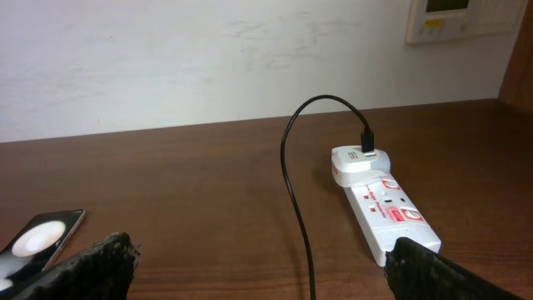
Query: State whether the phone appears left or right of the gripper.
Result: left
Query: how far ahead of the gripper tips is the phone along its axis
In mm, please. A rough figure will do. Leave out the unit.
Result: 164
